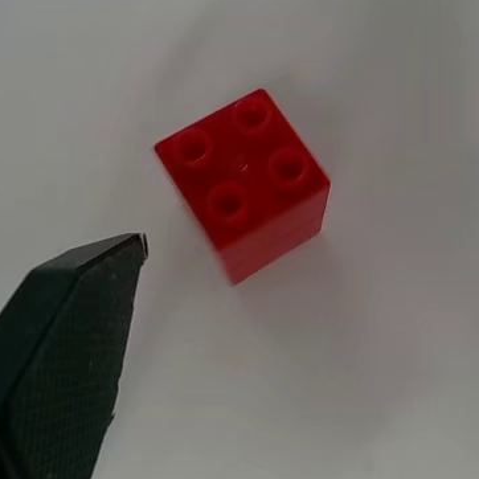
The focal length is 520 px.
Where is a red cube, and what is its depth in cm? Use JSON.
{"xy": [253, 187], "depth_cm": 11.9}
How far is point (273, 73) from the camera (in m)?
0.174
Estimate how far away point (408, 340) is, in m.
0.138
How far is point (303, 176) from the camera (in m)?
0.118
